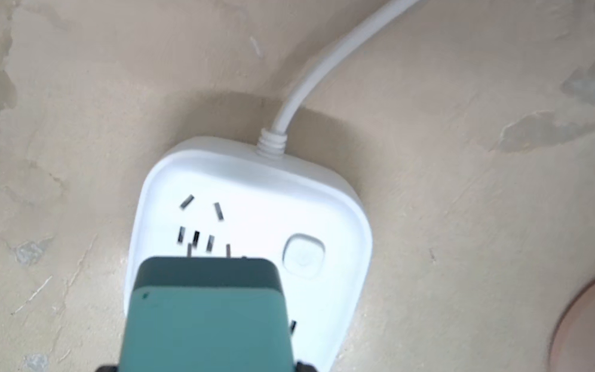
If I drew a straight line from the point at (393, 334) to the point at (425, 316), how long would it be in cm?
1.7 cm
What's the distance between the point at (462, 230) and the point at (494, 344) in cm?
5.6 cm
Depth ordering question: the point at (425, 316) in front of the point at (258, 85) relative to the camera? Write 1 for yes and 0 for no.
0
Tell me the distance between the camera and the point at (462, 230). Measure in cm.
19.9 cm
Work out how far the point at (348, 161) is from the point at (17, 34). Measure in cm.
16.5 cm
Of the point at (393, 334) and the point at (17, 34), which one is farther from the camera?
The point at (393, 334)
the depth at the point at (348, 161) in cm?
18.9 cm
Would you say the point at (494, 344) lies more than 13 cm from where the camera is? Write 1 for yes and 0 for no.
1
